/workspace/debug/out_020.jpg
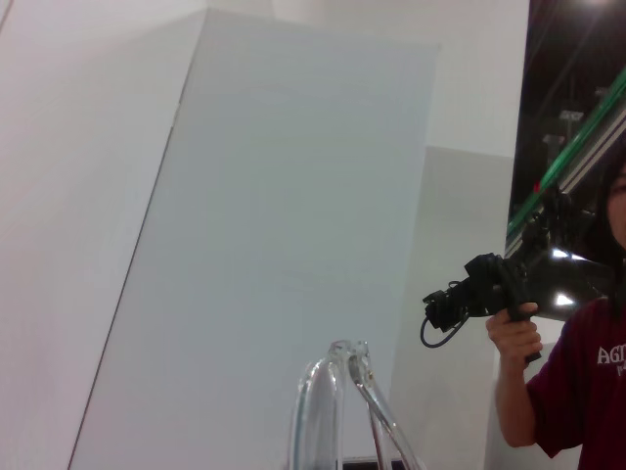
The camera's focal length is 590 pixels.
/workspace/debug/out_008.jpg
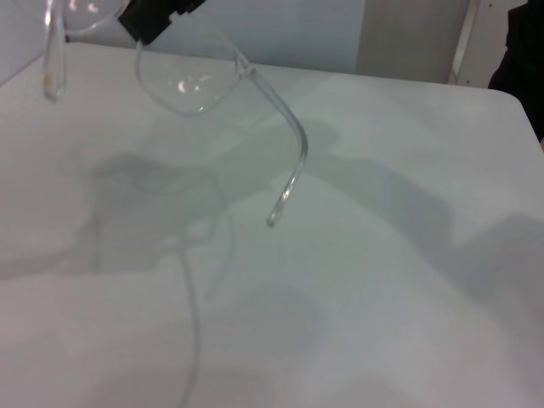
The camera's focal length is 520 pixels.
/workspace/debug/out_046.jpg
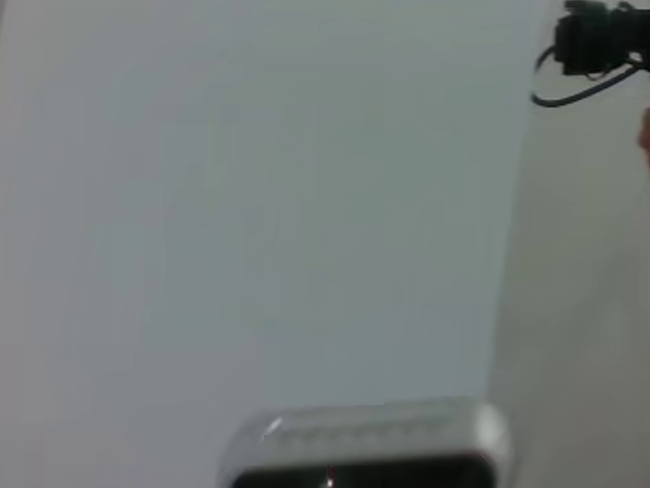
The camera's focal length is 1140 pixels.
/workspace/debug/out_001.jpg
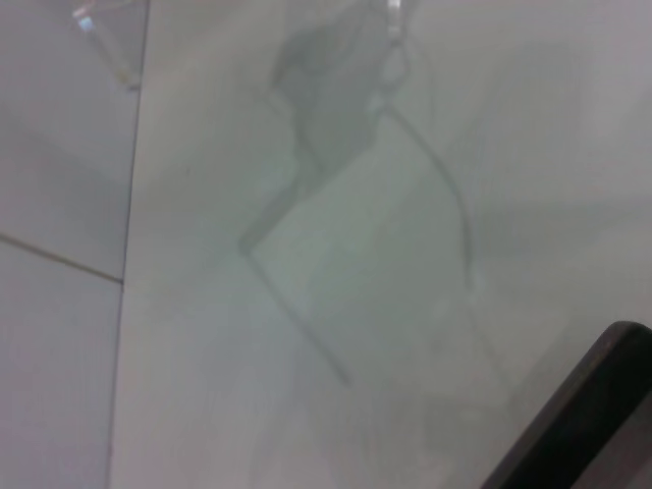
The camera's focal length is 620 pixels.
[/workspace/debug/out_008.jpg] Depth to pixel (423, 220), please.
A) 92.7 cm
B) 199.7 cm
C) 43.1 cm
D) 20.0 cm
C)

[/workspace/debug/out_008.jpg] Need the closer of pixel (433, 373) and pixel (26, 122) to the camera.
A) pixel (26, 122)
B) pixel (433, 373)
B)

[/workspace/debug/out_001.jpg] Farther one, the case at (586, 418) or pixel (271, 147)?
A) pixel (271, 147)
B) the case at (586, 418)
A)

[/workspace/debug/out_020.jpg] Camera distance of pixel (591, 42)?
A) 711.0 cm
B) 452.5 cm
B)

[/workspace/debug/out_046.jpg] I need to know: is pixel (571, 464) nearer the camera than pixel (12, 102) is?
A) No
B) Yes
A)

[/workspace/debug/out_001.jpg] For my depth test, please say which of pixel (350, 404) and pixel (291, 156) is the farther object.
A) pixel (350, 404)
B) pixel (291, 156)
B)

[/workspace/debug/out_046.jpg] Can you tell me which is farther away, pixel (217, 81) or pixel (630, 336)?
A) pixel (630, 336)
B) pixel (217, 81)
A)

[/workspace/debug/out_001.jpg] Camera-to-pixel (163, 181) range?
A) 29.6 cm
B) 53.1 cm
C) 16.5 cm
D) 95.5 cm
B)

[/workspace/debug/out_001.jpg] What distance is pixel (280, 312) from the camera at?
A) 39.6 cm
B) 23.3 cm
A)

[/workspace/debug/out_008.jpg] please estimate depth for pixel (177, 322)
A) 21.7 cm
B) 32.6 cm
B)

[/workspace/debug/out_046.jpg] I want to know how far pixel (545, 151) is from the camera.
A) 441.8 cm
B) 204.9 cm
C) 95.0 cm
B)

